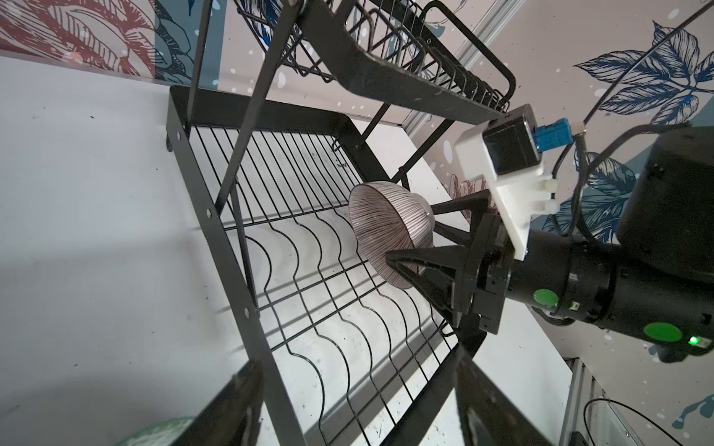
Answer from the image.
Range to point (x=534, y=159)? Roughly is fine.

About 6in.

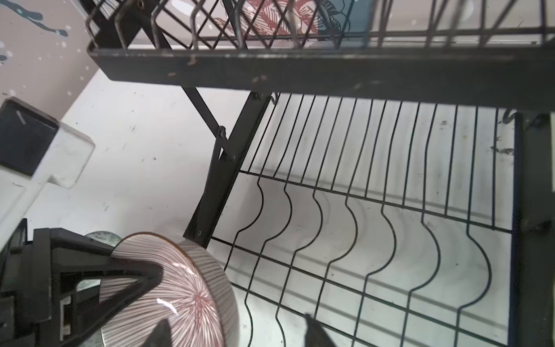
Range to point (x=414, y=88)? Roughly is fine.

About 4in.

